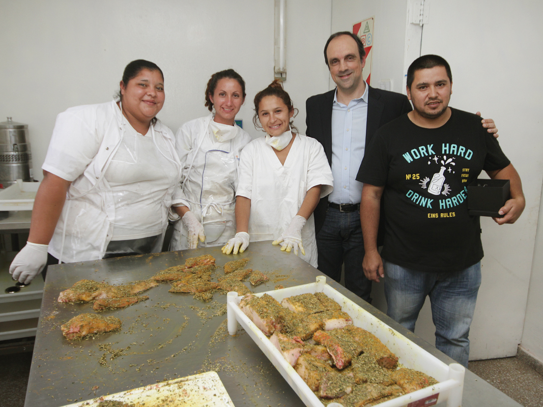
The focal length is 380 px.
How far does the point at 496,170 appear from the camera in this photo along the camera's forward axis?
6.16 feet

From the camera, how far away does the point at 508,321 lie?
8.71 feet

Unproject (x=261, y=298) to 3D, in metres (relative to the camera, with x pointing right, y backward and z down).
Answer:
(-0.03, -1.16, 0.29)

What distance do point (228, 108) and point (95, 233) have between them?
105 cm

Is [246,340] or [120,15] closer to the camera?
[246,340]

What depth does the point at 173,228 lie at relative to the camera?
8.76ft

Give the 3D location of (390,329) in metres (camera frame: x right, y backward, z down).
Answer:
(0.32, -1.01, 0.34)

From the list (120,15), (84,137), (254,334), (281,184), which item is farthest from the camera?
(120,15)

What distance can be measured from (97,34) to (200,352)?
2773mm

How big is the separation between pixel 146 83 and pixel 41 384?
1451 mm

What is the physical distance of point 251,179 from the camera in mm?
2279

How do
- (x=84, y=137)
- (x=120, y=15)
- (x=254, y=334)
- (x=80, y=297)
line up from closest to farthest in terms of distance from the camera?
(x=254, y=334) < (x=80, y=297) < (x=84, y=137) < (x=120, y=15)

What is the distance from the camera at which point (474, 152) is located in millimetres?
1756

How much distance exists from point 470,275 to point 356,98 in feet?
3.84

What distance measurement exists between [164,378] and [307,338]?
0.39 meters

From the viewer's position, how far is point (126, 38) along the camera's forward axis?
2.98 m

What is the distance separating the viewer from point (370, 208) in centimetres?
196

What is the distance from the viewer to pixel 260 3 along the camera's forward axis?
3.24 metres

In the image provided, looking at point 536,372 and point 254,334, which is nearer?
point 254,334

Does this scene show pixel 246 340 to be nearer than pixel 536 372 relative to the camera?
Yes

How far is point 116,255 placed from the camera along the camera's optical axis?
1.96 metres

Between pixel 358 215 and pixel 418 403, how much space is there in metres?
1.63

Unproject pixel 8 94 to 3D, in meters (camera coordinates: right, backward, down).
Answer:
(-1.96, -2.80, -0.81)
